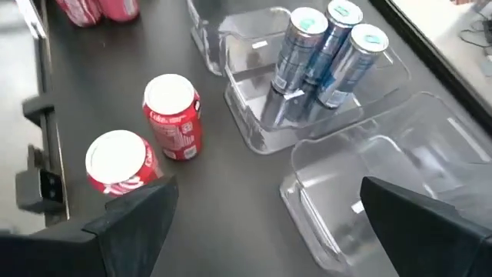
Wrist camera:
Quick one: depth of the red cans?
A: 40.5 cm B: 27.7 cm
B
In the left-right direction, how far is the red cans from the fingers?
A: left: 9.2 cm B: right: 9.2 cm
A
